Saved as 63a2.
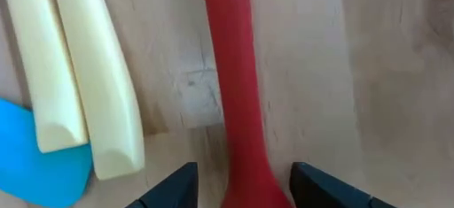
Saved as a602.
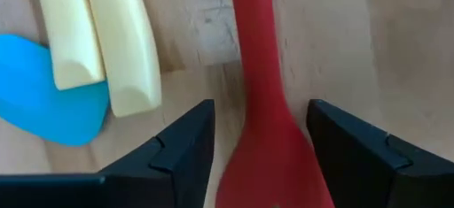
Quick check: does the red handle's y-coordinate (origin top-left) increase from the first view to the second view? No.
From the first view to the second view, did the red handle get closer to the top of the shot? Yes.
